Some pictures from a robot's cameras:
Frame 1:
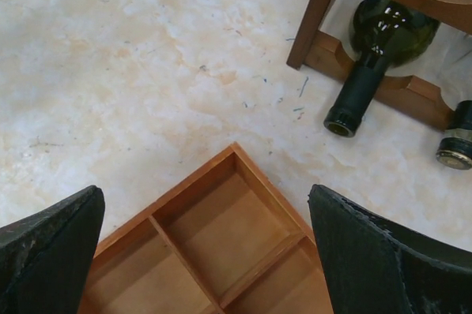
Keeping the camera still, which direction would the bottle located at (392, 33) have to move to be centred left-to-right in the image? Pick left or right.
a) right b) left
b) left
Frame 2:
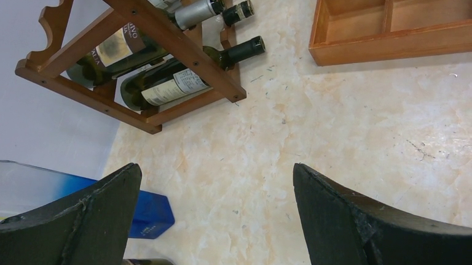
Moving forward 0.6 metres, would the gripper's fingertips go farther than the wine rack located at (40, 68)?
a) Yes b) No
a) Yes
